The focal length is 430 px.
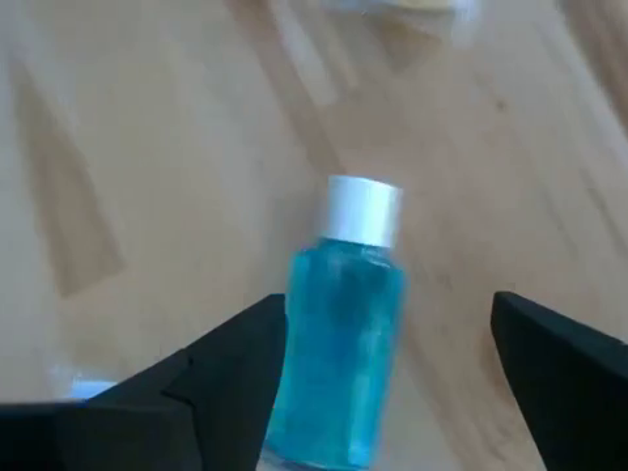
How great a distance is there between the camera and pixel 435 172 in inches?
5.63

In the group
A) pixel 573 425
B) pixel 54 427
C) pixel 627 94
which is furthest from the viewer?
pixel 627 94

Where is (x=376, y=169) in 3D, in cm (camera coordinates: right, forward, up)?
(2.2, 14.9, 2.3)

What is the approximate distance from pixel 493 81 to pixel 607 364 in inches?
4.17

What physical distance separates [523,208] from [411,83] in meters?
0.06

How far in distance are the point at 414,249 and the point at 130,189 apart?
0.375 feet

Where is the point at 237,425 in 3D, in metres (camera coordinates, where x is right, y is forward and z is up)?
(-0.013, 0.075, -0.033)

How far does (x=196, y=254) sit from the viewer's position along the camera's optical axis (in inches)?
6.57

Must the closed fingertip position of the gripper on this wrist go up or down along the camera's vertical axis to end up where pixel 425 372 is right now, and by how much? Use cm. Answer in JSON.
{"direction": "down", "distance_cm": 2.9}

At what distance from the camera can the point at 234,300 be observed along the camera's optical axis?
162mm

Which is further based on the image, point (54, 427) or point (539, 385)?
point (539, 385)

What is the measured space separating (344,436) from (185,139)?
12.2 cm

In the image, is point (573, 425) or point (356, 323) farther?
point (356, 323)

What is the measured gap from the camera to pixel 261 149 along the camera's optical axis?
16.1 cm

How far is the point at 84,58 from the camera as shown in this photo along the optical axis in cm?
18.3

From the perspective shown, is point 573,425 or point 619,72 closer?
point 573,425

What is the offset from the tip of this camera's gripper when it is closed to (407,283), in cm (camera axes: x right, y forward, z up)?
(1.1, 3.7, 0.2)

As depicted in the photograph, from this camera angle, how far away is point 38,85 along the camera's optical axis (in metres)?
0.19

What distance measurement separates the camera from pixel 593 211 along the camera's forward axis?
0.13 meters

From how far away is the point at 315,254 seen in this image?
137 millimetres

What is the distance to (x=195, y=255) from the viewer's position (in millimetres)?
167

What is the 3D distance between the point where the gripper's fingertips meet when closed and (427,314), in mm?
40

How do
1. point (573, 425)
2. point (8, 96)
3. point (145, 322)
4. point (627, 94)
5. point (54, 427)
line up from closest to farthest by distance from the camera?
point (54, 427), point (573, 425), point (627, 94), point (145, 322), point (8, 96)

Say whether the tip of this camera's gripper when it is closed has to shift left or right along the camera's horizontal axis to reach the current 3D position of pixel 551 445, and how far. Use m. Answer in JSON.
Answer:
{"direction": "right", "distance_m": 0.025}

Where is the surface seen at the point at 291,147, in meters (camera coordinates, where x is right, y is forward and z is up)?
(-0.008, 0.157, 0.032)

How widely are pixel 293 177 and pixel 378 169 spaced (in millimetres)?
31

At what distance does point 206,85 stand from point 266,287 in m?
0.08
